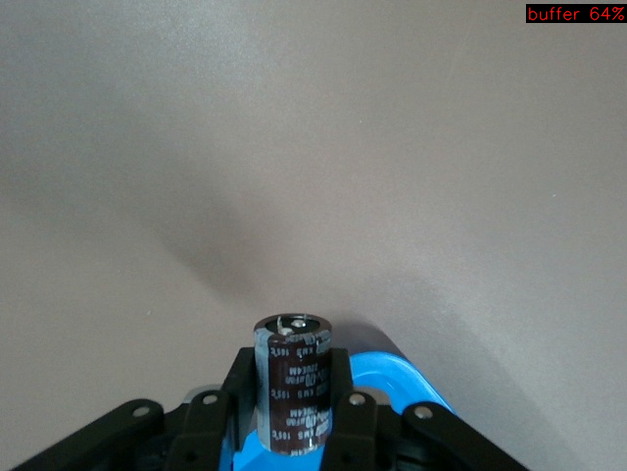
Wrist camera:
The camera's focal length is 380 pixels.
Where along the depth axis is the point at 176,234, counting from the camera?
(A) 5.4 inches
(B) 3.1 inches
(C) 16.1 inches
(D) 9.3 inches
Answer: (D)
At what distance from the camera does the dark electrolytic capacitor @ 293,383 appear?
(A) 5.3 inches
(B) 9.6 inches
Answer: (A)
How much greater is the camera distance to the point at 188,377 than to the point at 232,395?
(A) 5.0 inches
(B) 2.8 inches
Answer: (A)
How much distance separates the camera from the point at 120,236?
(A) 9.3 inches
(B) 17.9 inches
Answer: (A)
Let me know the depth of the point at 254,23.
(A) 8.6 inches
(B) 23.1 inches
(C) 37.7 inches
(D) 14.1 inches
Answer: (A)
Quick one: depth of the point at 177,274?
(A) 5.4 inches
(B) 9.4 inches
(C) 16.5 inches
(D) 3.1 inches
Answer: (B)
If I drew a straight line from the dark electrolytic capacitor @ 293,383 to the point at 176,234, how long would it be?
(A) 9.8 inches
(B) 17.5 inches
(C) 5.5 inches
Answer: (C)
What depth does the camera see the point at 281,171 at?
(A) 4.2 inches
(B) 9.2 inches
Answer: (B)
